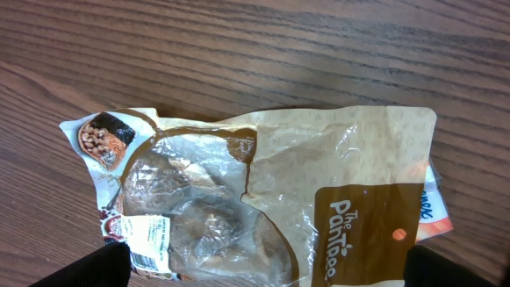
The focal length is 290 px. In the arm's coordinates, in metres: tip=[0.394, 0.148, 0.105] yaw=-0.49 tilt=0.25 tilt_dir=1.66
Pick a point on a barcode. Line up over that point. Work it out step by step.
Barcode: pixel (142, 261)
Where the gripper would land: (287, 188)
Error right in the image ≈ -0.106 m
Error up in the image ≈ -0.068 m
Image right, in the arm's axes = (cos(yaw), sin(yaw)) = (cos(-0.49), sin(-0.49)) = (0.882, -0.471)
Image up, in the arm's axes = (-sin(yaw), cos(yaw)) = (0.471, 0.882)
Move = error right × image right + error up × image up = -0.106 × (0.882, -0.471) + (-0.068) × (0.471, 0.882) = (-0.126, -0.010) m
Target = tip + move = (0.394, 0.148) + (-0.126, -0.010) = (0.268, 0.138) m
Distance to move = √((-0.126)² + (-0.010)²) = 0.126 m
Lined up already (within 0.02 m)? 0.126 ≥ 0.02, so no
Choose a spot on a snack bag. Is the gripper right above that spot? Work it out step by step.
Snack bag: pixel (267, 197)
Where the gripper would land: (287, 188)
Error right in the image ≈ -0.013 m
Error up in the image ≈ -0.008 m
Image right, in the arm's axes = (cos(yaw), sin(yaw)) = (cos(-0.49), sin(-0.49)) = (0.882, -0.471)
Image up, in the arm's axes = (-sin(yaw), cos(yaw)) = (0.471, 0.882)
Move = error right × image right + error up × image up = -0.013 × (0.882, -0.471) + (-0.008) × (0.471, 0.882) = (-0.015, -0.001) m
Target = tip + move = (0.394, 0.148) + (-0.015, -0.001) = (0.379, 0.147) m
Distance to move = √((-0.015)² + (-0.001)²) = 0.015 m
Lined up (within 0.02 m)? 0.015 < 0.02, so yes
